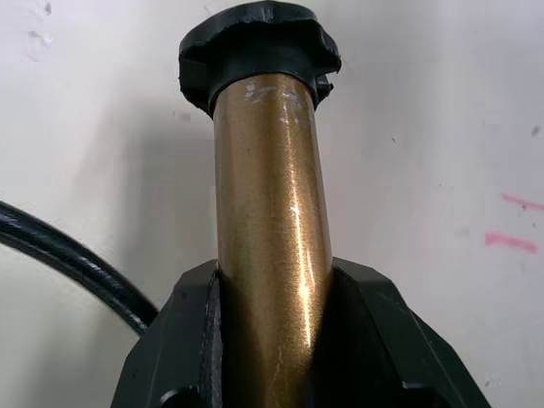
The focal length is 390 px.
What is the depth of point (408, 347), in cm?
6.1
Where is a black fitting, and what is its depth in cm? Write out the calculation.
Position in the image: (261, 38)
Edge pixels: (179, 64), (336, 49)
Apparent span = sqrt((336 - 179)^2 + (64 - 49)^2) = 158 px
True span ≈ 3.9 cm
Distance from the camera = focal length * true span / apparent span = 390 * 3.9 / 158 = 9.6 cm
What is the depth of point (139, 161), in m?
0.133
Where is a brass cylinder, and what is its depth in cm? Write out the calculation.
Position in the image: (274, 252)
Edge pixels: (221, 271), (330, 267)
Apparent span = sqrt((330 - 221)^2 + (271 - 267)^2) = 109 px
True span ≈ 2.3 cm
Distance from the camera = focal length * true span / apparent span = 390 * 2.3 / 109 = 8.2 cm
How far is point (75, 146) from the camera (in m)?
0.135
